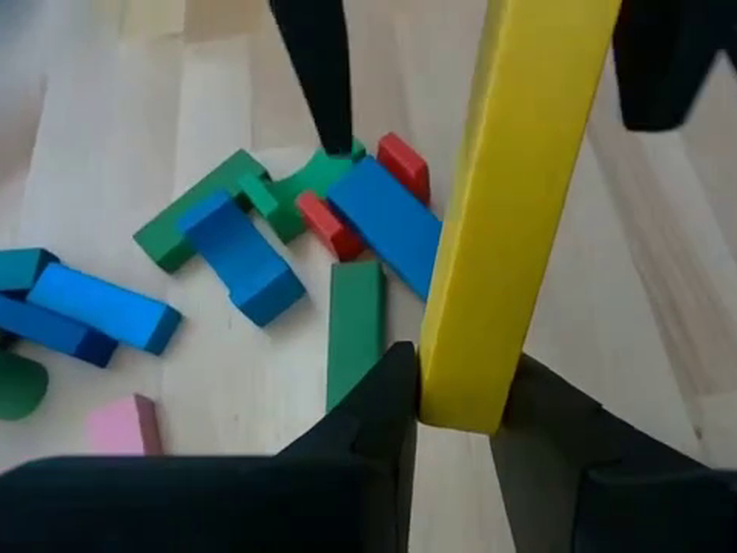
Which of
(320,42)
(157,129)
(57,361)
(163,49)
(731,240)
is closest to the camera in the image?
(320,42)

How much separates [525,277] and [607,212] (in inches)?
7.83

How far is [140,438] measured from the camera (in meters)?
0.222

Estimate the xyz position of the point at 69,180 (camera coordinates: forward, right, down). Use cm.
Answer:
(30.7, -17.9, -5.8)

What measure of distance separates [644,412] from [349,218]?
0.158 m

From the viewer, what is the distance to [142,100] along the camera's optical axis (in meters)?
0.326

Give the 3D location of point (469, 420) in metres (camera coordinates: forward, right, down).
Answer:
(0.088, 0.018, 0.026)

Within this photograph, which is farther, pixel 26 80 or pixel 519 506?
pixel 26 80

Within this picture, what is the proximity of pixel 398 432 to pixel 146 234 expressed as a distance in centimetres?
23.6

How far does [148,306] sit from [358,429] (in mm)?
208

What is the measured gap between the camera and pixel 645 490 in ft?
0.143

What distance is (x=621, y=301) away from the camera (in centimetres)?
22.9

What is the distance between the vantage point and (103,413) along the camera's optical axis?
0.229 meters

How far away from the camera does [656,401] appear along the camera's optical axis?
20.9 cm

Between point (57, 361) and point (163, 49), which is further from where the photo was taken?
point (163, 49)

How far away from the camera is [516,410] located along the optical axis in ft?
0.256

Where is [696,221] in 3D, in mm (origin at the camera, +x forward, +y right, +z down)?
(239, 164, -27)

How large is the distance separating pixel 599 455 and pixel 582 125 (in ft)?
0.147

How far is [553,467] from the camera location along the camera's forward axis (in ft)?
0.207

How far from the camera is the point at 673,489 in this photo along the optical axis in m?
0.040

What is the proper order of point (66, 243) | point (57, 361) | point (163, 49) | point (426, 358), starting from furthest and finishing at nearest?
point (163, 49), point (66, 243), point (57, 361), point (426, 358)

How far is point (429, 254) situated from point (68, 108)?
0.265m

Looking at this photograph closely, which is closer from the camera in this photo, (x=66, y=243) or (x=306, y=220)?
(x=306, y=220)
